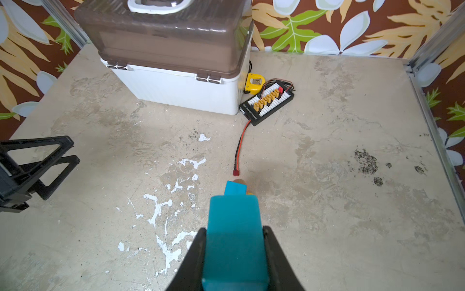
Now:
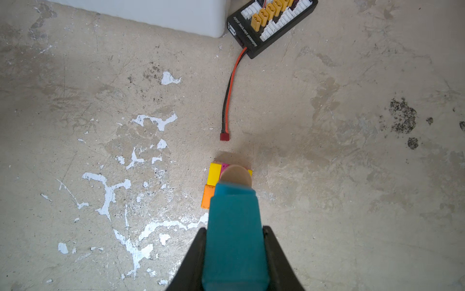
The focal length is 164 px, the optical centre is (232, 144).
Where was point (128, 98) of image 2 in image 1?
[177, 149]
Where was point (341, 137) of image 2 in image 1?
[319, 176]
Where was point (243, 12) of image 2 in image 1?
[248, 102]
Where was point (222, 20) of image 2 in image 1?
[236, 106]
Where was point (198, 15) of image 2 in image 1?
[223, 105]
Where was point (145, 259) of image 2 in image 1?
[174, 261]
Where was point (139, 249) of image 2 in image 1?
[171, 252]
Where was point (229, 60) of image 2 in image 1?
[240, 127]
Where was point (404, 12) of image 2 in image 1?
[354, 97]
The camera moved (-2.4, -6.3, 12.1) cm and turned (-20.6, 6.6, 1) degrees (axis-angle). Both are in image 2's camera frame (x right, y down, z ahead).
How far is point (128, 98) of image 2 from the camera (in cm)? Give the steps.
Match in image 1: (177, 149)
Lens distortion: small
With the camera's turn undone = (177, 149) rotated by (20.6, -6.6, -1) degrees = (151, 88)
Parallax in x = 151 - 128 = 23 px
Pixels from centre = 151 - 232 = -81 px
Depth = (focal length × move right - pixels from centre × move ahead) / parallax = (164 × (-2.4) - (-81) × 12.1) / 23 = (-393.6 - (-980.1)) / 23 = 586.5 / 23 = 25.5 cm
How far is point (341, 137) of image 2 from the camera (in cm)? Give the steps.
Match in image 1: (319, 176)
Lens distortion: small
With the camera's turn undone = (319, 176) rotated by (20.6, -6.6, -1) degrees = (296, 115)
Parallax in x = 296 - 341 = -45 px
Pixels from centre = 296 - 232 = 64 px
Depth = (focal length × move right - pixels from centre × move ahead) / parallax = (164 × (-2.4) - 64 × 12.1) / (-45) = (-393.6 - 774.4) / (-45) = -1168 / (-45) = 26.0 cm
